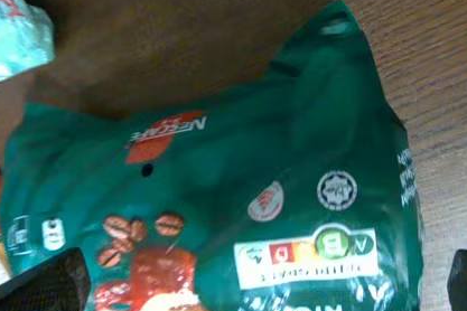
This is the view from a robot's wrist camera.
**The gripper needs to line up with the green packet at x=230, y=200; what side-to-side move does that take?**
Left: 0.6 in

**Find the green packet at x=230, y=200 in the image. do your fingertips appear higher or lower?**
Lower

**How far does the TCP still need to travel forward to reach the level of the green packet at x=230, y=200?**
About 1.6 in

